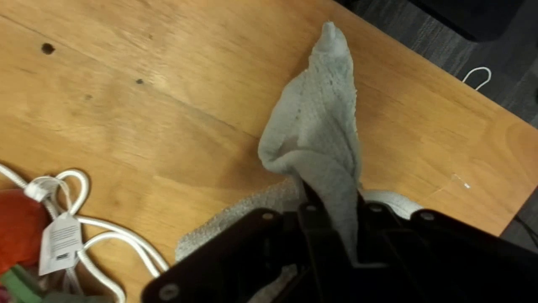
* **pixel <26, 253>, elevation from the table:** 5.0 cm.
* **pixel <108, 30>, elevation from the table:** 0.0 cm.
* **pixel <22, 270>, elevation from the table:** 5.2 cm.
